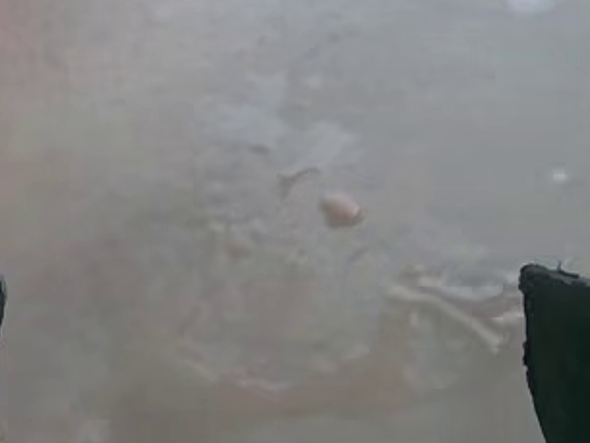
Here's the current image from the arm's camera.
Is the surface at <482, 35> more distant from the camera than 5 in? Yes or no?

Yes

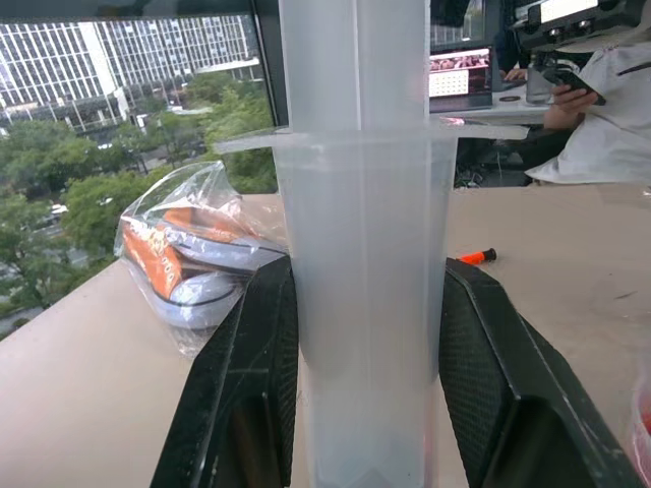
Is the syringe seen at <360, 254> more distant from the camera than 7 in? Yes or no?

No

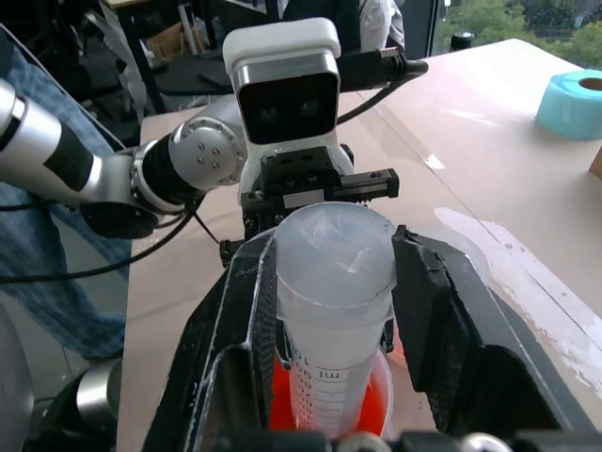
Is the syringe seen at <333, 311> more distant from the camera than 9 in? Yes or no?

No

